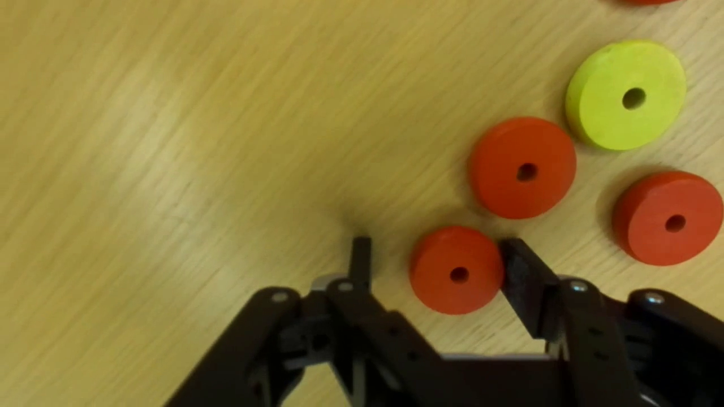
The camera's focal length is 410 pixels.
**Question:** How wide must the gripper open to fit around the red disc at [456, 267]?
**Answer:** 0.035 meters

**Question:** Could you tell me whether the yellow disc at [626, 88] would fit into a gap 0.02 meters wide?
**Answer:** no

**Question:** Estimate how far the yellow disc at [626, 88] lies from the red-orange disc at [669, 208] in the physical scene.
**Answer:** 0.049 meters

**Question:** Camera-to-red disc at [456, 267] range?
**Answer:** 0.162 meters

